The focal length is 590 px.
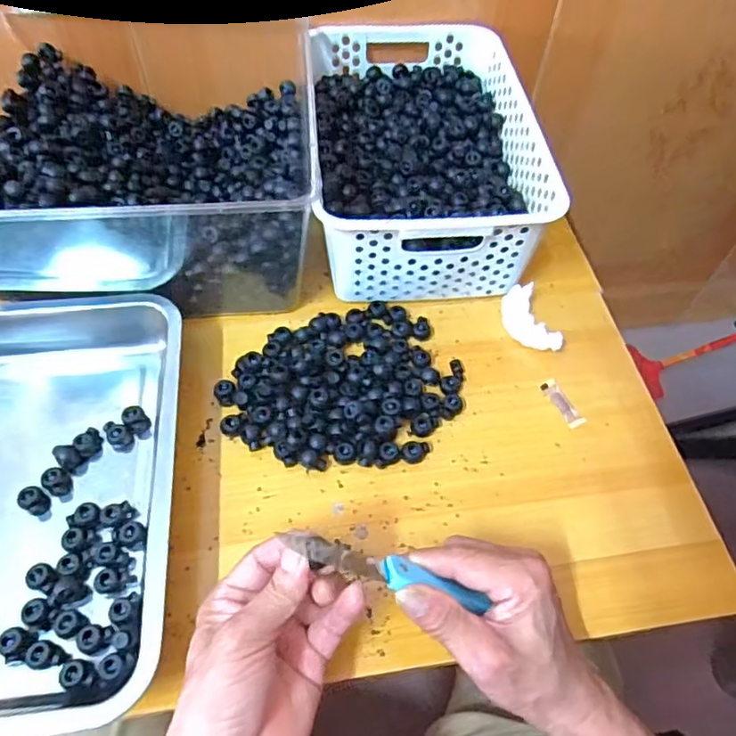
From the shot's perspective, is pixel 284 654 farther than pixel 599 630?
No

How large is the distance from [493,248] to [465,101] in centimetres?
22.3

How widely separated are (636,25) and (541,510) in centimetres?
57.3

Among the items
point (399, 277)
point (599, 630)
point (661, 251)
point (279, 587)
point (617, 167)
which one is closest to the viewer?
point (279, 587)

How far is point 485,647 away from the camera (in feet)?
1.048

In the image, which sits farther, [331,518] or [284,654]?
[331,518]

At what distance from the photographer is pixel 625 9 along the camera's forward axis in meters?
0.654

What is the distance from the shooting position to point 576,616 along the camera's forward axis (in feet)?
1.339

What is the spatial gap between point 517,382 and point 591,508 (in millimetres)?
119

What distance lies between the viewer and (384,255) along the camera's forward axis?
0.489 metres

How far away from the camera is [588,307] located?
22.20 inches

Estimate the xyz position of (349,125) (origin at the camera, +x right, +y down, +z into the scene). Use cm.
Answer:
(-1.8, -24.4, 59.3)

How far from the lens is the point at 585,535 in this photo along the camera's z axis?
43.8 centimetres

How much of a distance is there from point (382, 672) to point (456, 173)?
1.426 feet

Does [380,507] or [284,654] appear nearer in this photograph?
[284,654]

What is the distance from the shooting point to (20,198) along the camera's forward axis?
1.541ft

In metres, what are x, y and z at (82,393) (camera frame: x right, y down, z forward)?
(-0.247, 0.022, 0.510)

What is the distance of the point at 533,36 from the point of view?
659 mm

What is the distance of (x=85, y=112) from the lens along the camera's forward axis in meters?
0.579

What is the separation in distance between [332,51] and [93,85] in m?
0.253

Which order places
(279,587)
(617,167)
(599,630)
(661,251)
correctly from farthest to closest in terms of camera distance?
(661,251) > (617,167) > (599,630) > (279,587)

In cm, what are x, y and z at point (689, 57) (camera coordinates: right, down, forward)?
(39.4, -38.1, 72.3)

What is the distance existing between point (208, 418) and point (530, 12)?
551mm
